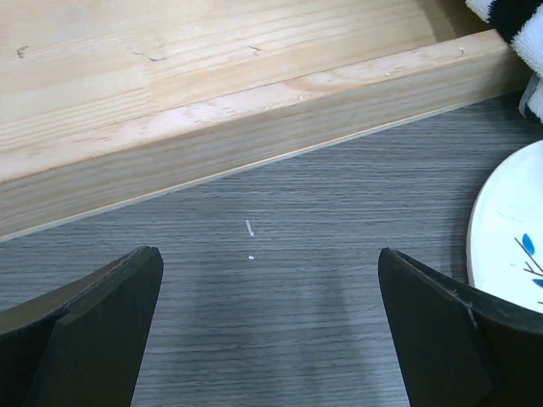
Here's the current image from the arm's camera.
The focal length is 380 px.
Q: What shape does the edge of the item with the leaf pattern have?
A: Its visible edge is a smooth curve, as if it were round.
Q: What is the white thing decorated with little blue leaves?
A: Probably a plate or shallow dish.
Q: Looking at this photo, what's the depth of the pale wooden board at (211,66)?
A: I'd estimate 26.5 centimeters.
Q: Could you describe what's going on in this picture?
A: Two dark gripper fingers reach in from the bottom over a grey wood-grain surface, with nothing held between them. A pale wooden piece with a raised edge fills the upper left, and a white dish with a blue leaf design is partly visible on the right. A fuzzy black-and-white item pokes into the top right corner.
